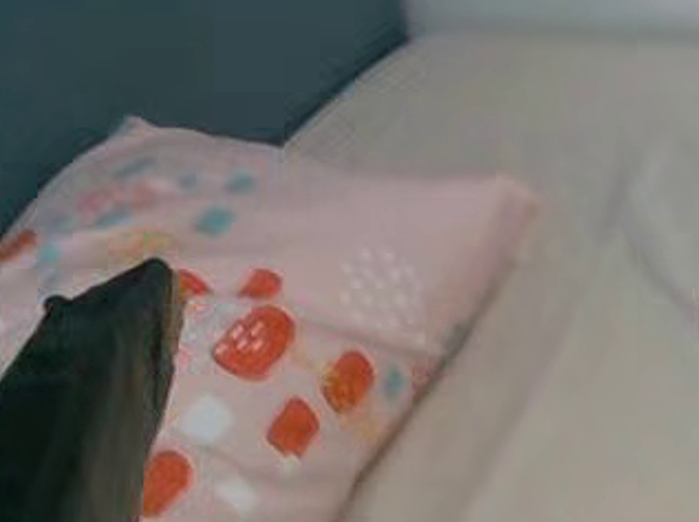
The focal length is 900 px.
By my estimate, the spot at pixel (56, 274) is 52.6 centimeters from the camera.
By my estimate, the spot at pixel (259, 274) is 50.3 centimeters from the camera.
By my estimate, the spot at pixel (600, 23) is 95.3 centimeters from the camera.
By my estimate, the spot at pixel (598, 144) is 79.8 centimeters from the camera.
By my estimate, the spot at pixel (243, 199) is 56.4 centimeters from the camera.
